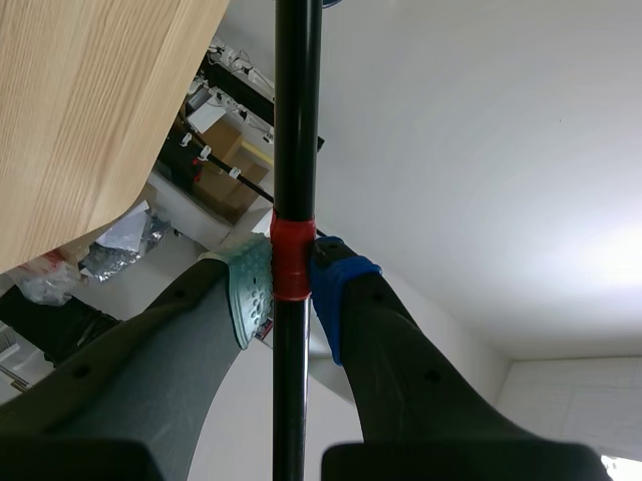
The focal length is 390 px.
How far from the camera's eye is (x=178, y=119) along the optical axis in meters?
1.698

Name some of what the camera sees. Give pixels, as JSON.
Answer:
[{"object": "red band", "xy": [291, 260]}]

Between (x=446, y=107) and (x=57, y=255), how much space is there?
1588 mm

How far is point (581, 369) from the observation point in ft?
6.725

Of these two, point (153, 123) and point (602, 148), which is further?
point (602, 148)

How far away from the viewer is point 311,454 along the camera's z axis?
2.294 meters

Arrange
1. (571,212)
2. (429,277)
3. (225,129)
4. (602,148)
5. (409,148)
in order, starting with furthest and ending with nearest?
1. (429,277)
2. (225,129)
3. (409,148)
4. (571,212)
5. (602,148)

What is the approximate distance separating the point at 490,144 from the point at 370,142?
0.516m

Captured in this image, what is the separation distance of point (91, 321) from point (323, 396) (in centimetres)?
134.2

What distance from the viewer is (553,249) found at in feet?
5.218

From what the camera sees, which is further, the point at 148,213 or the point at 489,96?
the point at 148,213

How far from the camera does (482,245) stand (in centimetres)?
182.5

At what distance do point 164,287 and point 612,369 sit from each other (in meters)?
2.403

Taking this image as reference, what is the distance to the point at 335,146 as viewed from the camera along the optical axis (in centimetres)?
185.6

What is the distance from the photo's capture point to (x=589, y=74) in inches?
40.42

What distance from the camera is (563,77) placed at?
1.068 m

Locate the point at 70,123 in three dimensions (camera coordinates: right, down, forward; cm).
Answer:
(-18.5, -8.3, 28.0)

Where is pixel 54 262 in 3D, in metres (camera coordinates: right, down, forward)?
(-1.082, 0.095, 1.540)
